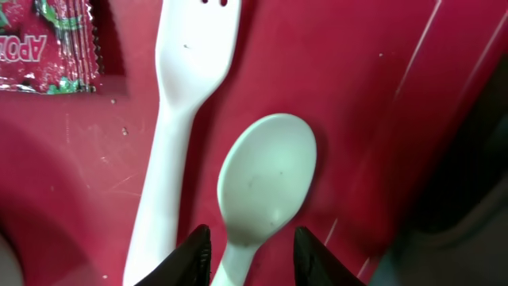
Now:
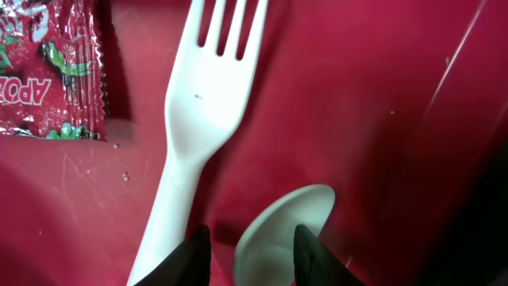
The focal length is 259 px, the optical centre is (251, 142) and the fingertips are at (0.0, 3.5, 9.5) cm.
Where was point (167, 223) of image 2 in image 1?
[164, 172]
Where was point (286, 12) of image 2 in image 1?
out of view
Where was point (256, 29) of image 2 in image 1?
out of view
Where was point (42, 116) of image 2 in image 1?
[41, 72]
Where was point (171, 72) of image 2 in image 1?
[158, 24]
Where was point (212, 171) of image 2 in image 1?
[205, 124]
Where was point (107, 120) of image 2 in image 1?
[102, 75]
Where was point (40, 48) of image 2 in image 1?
[34, 4]
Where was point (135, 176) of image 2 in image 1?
[133, 131]
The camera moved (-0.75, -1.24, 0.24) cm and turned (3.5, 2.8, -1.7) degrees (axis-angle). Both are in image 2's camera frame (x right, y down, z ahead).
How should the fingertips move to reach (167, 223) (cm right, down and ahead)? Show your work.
In image 1: (164, 172)
Lens distortion: small
Corrected for the turn = (164, 172) rotated by (-3.5, -2.8, 1.7) degrees = (148, 186)
Shift in y = 186 - 223 = -37 px
Pixels from centre = 186 - 142 = 44 px
Depth = (focal length * move down - pixels from centre * move ahead) / shift = (259 * (-1.24) - 44 * 0.24) / (-37) = (-321.16 - 10.56) / (-37) = -331.72 / (-37) = 9.0 cm
Right of the camera = (x - centre x) * depth / focal length = (167 - 251) * 9.0 / 259 = -2.9 cm
Down from the camera = (y - centre y) * depth / focal length = (223 - 142) * 9.0 / 259 = 2.8 cm
Offset = (right, down, depth) - fingertips = (-2.9, 2.8, 9.0) - (0.0, 3.5, 9.5) = (-2.9, -0.7, -0.5) cm
If I closed now, would that point be between the fingertips? maybe
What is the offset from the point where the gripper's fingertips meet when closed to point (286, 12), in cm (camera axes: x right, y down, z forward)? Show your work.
In image 1: out of view, so can't triangulate
Estimated depth ~ 7.9 cm
Right of the camera = (x - centre x) * depth / focal length = (286 - 251) * 7.9 / 259 = 1.1 cm
Down from the camera = (y - centre y) * depth / focal length = (12 - 142) * 7.9 / 259 = -4.0 cm
Offset = (right, down, depth) - fingertips = (1.1, -4.0, 7.9) - (0.0, 3.5, 9.5) = (1.1, -7.5, -1.6) cm
If I closed now, would that point be between the fingertips? no
